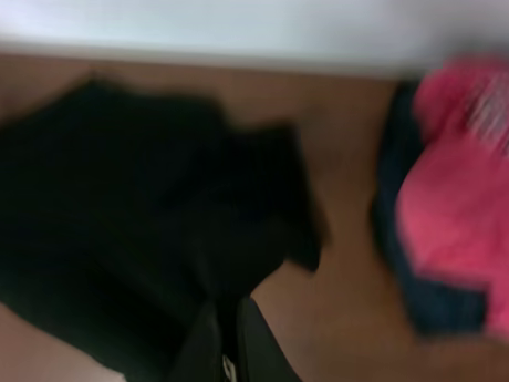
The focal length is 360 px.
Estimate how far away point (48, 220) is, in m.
0.49
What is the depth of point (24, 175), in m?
0.52
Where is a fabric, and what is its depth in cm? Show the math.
Pixel: (491, 208)
Opposite edges: (490, 60), (490, 331)
Size in the image = 331 − 60 = 271 px
Physical size ≈ 24.3 cm
Distance from the camera = focal length × physical size / size in the image = 360 × 24.3 / 271 = 32.3 cm
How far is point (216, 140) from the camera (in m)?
0.49
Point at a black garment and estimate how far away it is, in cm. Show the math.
Pixel: (115, 214)
Opposite edges: (57, 336), (137, 94)
Size in the image = √((137 − 57)² + (336 − 94)²) = 255 px
Physical size ≈ 34.3 cm
Distance from the camera = focal length × physical size / size in the image = 360 × 34.3 / 255 = 48.4 cm
